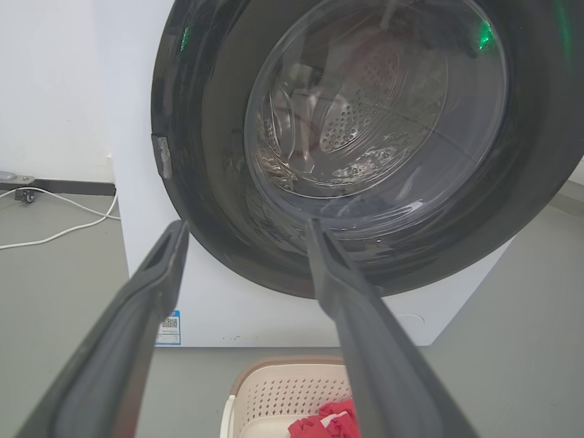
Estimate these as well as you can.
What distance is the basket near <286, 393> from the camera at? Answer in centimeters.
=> About 51.6 cm
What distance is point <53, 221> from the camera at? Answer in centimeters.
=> About 87.2 cm
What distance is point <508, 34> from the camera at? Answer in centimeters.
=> About 30.9 cm
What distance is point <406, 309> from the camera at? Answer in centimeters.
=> About 60.7 cm
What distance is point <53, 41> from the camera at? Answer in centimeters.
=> About 69.4 cm
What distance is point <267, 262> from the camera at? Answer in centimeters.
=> About 43.0 cm
